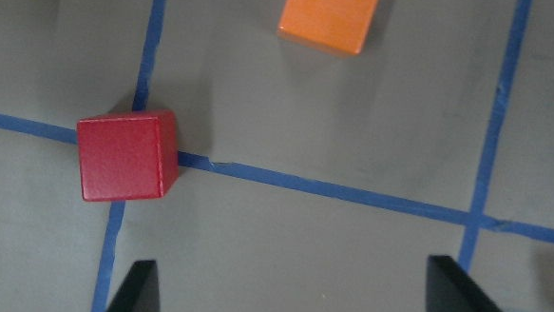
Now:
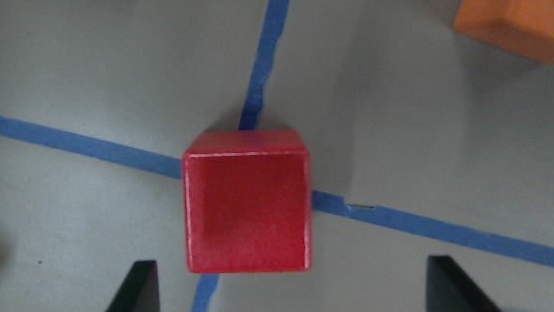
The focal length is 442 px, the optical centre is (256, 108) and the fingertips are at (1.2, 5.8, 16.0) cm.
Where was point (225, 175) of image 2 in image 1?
[105, 135]
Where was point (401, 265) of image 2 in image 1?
[252, 205]
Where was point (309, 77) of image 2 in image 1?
[180, 72]
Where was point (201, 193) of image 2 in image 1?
[90, 148]
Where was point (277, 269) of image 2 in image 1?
[140, 197]
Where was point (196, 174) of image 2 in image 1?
[85, 135]
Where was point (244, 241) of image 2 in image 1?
[119, 178]
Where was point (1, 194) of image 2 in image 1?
out of view
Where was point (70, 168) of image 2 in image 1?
[14, 143]
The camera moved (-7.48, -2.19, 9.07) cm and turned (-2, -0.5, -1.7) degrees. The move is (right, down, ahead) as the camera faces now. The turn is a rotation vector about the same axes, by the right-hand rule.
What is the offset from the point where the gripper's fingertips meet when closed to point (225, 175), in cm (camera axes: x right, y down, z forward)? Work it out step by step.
Same point in image 1: (105, 135)
Lens distortion: small
With the camera's turn undone = (105, 135) rotated by (2, 0.5, 1.7) degrees = (109, 115)
Parallax in x = 109 − 225 = -116 px
Pixels from centre = 109 − 256 = -147 px
Depth = (focal length × move right − pixels from centre × move ahead) / parallax = (442 × (-7.48) − (-147) × 9.07) / (-116) = (-3306.16 − (-1333.29)) / (-116) = -1972.87 / (-116) = 17.0 cm
Right of the camera = (x − centre x) × depth / focal length = (225 − 256) × 17.0 / 442 = -1.2 cm
Down from the camera = (y − centre y) × depth / focal length = (175 − 108) × 17.0 / 442 = 2.6 cm
From the fingertips = (right, down, depth) − fingertips = (-1.2, 2.6, 17.0) − (1.2, 5.8, 16.0) = (-2.4, -3.2, 1.0) cm
Between the fingers? no
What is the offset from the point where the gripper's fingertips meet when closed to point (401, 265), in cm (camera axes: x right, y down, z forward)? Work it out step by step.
Same point in image 1: (252, 205)
Lens distortion: small
With the camera's turn undone = (252, 205) rotated by (2, 0.5, 1.7) degrees = (253, 189)
Parallax in x = 253 − 401 = -148 px
Pixels from centre = 253 − 256 = -3 px
Depth = (focal length × move right − pixels from centre × move ahead) / parallax = (442 × (-7.48) − (-3) × 9.07) / (-148) = (-3306.16 − (-27.21)) / (-148) = -3278.95 / (-148) = 22.2 cm
Right of the camera = (x − centre x) × depth / focal length = (401 − 256) × 22.2 / 442 = 7.3 cm
Down from the camera = (y − centre y) × depth / focal length = (265 − 108) × 22.2 / 442 = 7.9 cm
From the fingertips = (right, down, depth) − fingertips = (7.3, 7.9, 22.2) − (1.2, 5.8, 16.0) = (6.1, 2.1, 6.2) cm
Between the fingers? no
